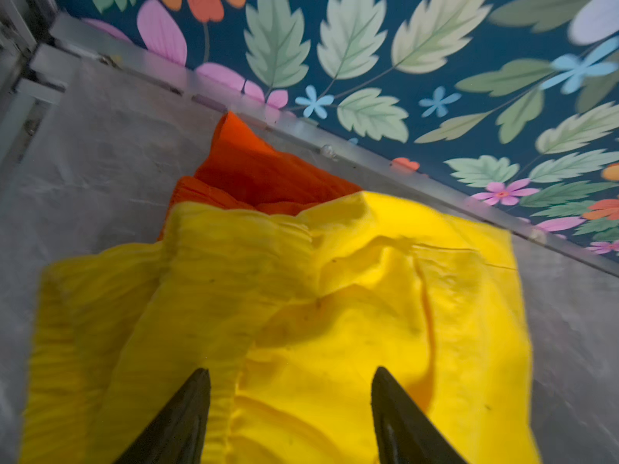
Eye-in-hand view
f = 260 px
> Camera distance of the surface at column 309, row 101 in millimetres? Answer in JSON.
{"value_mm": 234}
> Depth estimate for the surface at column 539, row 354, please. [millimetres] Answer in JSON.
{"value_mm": 297}
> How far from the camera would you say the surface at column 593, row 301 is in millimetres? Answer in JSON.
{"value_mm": 371}
